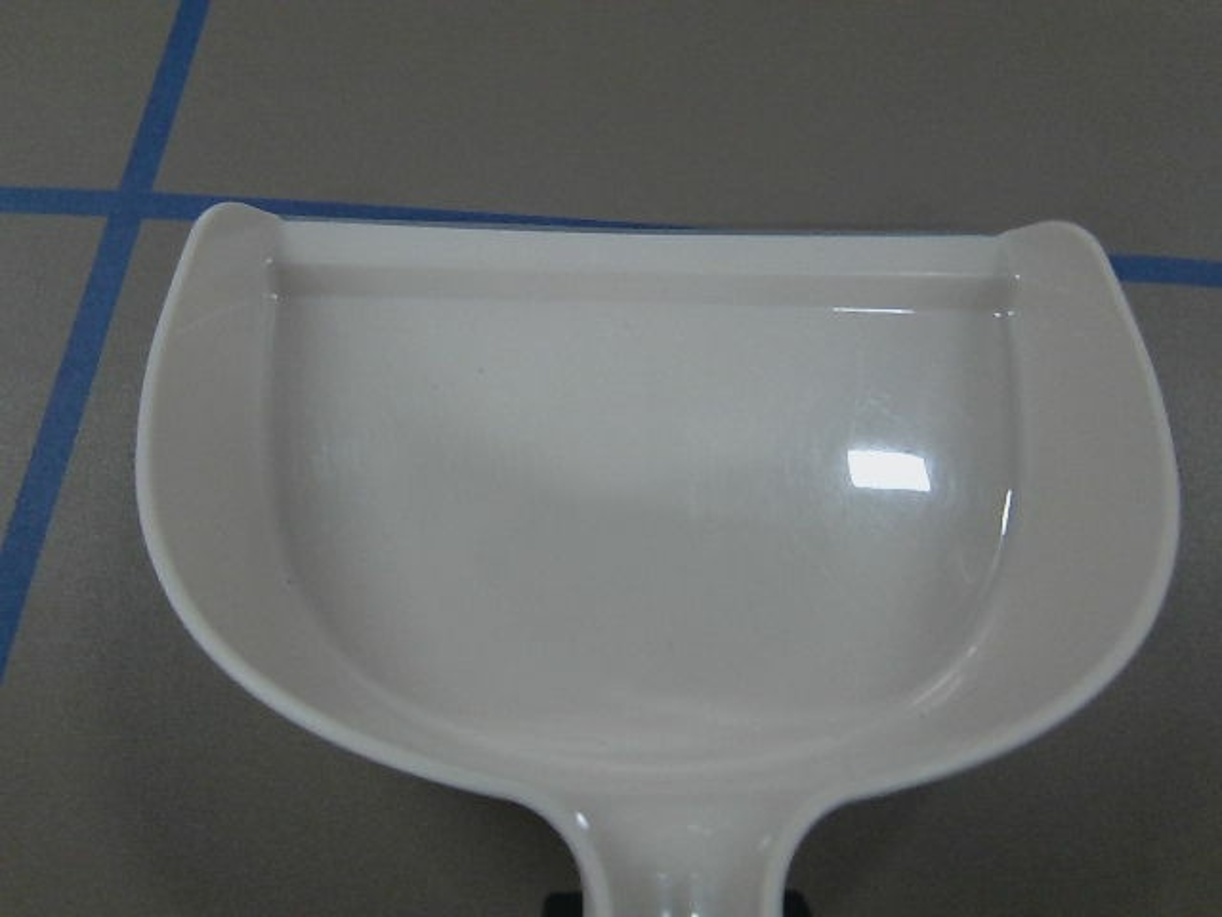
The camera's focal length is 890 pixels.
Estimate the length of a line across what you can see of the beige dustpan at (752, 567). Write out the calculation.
Physical size ≈ 21.5 cm
Edge pixels: (151, 555), (1168, 576)
Apparent size = sqrt((1168 - 151)^2 + (576 - 555)^2) = 1017 px
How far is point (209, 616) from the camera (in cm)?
18.1
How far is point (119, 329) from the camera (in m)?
0.25
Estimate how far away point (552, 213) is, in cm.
27.4
